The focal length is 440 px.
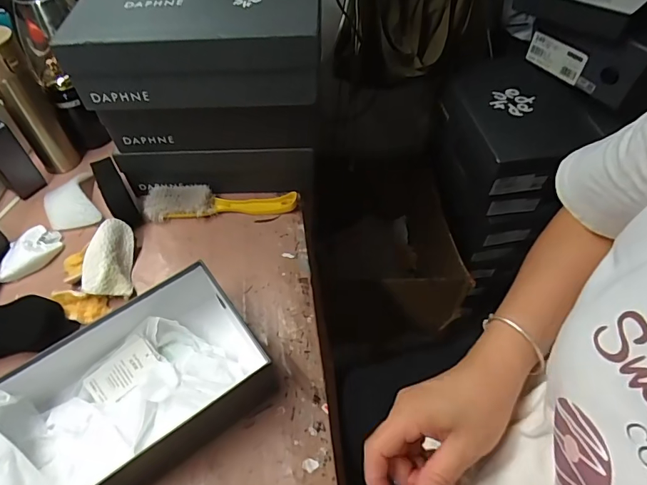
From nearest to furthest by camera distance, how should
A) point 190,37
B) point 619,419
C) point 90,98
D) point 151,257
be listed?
point 619,419, point 190,37, point 90,98, point 151,257

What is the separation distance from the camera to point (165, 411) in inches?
19.57

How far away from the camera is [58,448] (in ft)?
1.547

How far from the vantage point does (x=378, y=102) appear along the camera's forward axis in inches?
37.25

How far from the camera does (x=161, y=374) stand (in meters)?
0.476

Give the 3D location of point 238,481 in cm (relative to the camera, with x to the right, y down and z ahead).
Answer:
(-9.1, 25.0, 47.1)

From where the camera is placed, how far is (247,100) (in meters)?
0.520

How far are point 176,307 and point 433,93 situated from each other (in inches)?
28.48

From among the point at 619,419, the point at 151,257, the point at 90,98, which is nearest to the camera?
the point at 619,419

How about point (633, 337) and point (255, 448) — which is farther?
point (255, 448)

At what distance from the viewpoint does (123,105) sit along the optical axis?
51.9 centimetres

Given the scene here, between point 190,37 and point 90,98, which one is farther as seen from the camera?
point 90,98

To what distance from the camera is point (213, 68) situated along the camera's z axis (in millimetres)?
480

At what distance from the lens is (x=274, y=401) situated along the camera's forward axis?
0.518 m

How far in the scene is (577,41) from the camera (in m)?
0.690

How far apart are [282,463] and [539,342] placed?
28.5cm

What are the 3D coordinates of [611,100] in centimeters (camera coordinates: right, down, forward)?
(44.0, -22.1, 70.9)

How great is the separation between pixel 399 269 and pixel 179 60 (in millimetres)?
935

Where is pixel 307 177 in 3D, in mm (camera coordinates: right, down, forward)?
(-27, -101, 677)

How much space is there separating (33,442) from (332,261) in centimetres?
92.3

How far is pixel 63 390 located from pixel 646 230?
57.7cm

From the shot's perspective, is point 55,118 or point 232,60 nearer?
point 232,60

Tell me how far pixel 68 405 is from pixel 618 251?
532 millimetres
